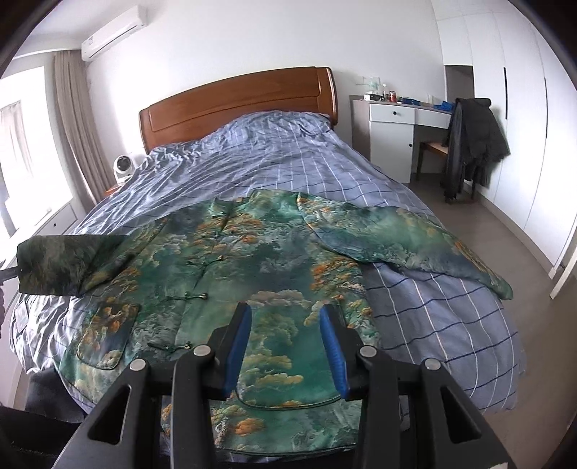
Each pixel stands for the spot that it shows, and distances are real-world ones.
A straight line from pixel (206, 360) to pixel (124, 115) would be 2639 millimeters long.
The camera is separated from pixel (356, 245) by 374 millimeters.
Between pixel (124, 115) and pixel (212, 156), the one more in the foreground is pixel (212, 156).
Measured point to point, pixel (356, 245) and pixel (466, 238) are 1327 millimeters apart.
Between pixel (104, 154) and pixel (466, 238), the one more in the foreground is pixel (466, 238).
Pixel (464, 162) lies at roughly 1153 millimeters from the camera.
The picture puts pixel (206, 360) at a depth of 71 millimeters.
